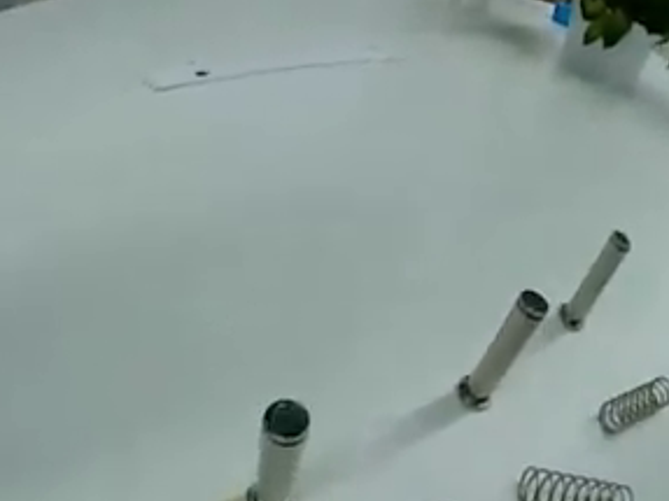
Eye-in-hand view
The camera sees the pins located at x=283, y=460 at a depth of 11.6 centimetres.
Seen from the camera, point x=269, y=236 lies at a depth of 25.3 centimetres.
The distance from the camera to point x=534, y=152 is 39.5 centimetres.
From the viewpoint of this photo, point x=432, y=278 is 24.8 centimetres away.
